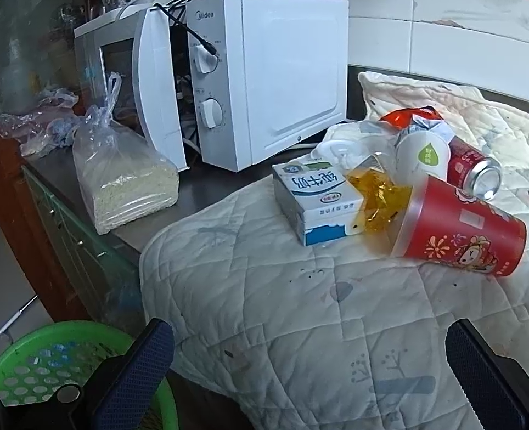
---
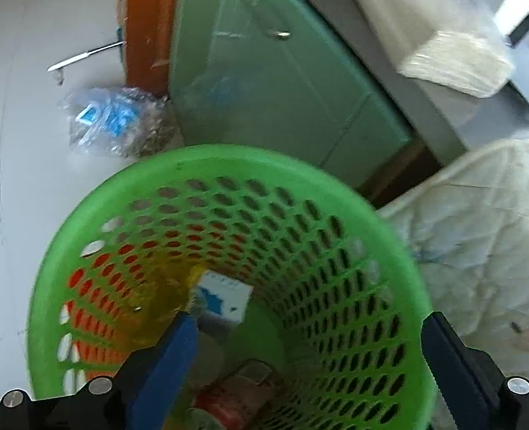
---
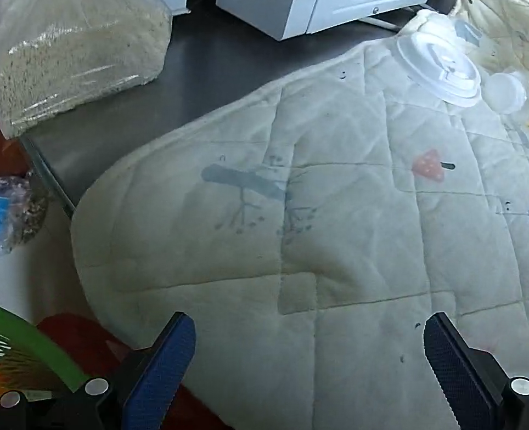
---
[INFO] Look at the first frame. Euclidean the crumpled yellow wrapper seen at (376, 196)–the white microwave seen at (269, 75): 240 mm
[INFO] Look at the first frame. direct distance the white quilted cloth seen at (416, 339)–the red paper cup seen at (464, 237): 93 mm
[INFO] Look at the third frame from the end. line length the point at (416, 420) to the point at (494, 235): 164 mm
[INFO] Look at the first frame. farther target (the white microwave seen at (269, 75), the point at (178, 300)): the white microwave seen at (269, 75)
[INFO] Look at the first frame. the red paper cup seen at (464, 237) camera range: 242 mm
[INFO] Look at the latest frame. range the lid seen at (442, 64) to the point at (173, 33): 224 mm
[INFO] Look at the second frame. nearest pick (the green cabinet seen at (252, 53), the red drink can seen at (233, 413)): the red drink can
